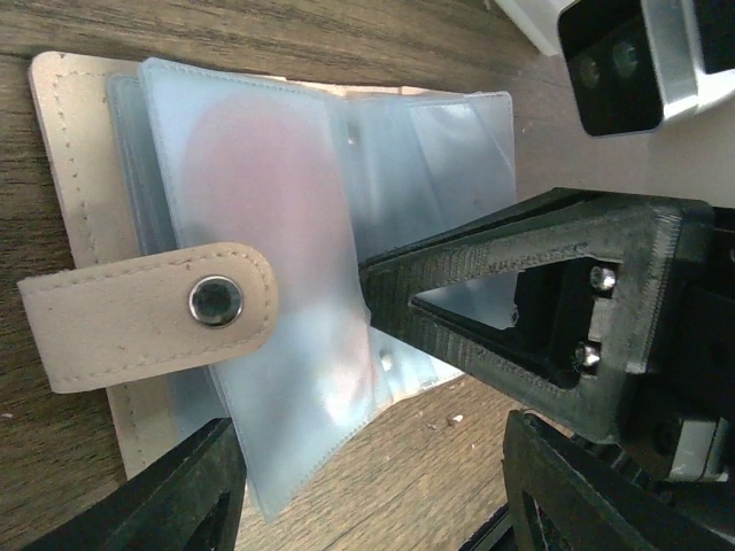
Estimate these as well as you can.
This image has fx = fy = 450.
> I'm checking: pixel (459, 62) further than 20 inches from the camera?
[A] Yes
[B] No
B
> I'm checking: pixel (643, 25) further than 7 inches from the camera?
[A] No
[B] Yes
A
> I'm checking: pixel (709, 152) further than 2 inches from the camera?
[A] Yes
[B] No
A
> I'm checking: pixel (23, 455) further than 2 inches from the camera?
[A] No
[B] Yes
B
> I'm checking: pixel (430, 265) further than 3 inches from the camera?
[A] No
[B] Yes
B
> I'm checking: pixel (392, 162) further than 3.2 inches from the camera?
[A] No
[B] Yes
B
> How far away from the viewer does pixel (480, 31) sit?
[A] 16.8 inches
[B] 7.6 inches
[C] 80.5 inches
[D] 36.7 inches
B
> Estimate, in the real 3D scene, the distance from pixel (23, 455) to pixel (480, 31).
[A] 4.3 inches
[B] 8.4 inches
B
